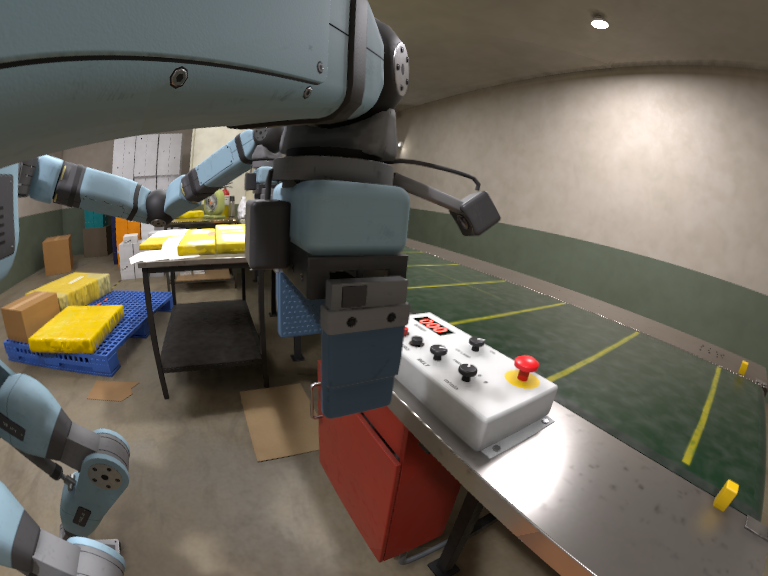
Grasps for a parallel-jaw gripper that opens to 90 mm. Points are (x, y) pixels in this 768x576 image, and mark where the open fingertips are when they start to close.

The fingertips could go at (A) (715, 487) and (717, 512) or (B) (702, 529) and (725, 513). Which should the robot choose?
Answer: A

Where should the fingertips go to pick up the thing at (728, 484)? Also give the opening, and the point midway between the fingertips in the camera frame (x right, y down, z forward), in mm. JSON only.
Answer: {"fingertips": [[708, 492], [734, 505]], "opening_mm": 54, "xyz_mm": [481, 300, 220]}

